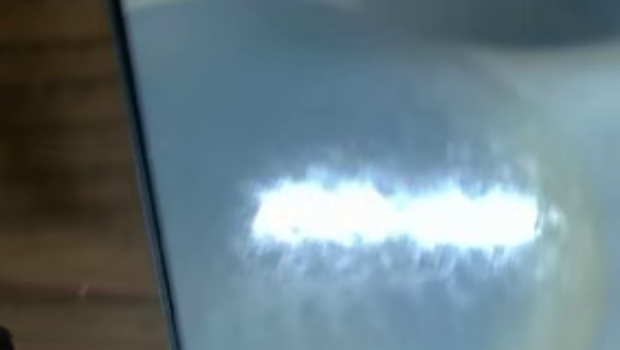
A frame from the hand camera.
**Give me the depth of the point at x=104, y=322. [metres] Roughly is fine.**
0.13 metres.

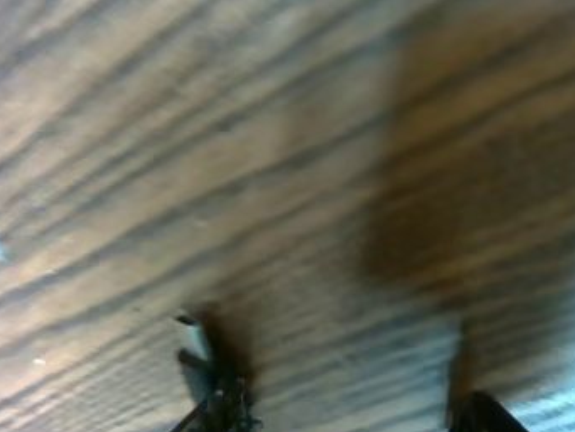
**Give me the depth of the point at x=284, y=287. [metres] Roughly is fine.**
0.10 metres.

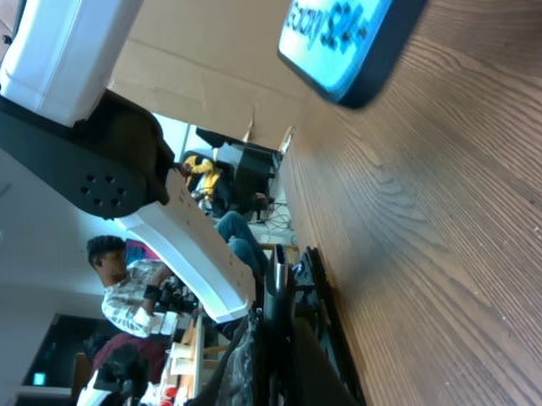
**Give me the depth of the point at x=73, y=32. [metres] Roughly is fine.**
0.23 metres.

